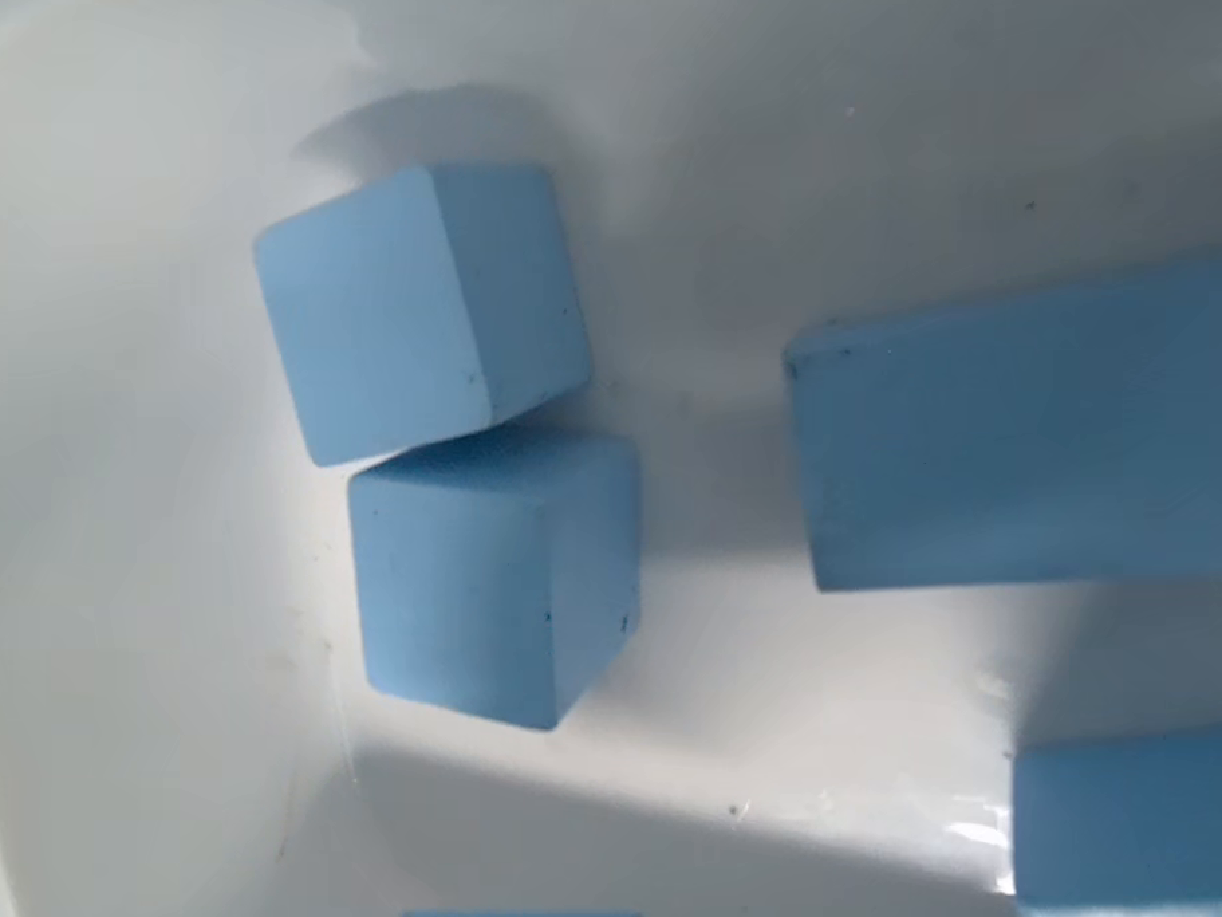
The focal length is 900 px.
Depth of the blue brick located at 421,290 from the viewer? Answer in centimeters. 10.7 cm
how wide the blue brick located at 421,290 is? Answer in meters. 0.041 m
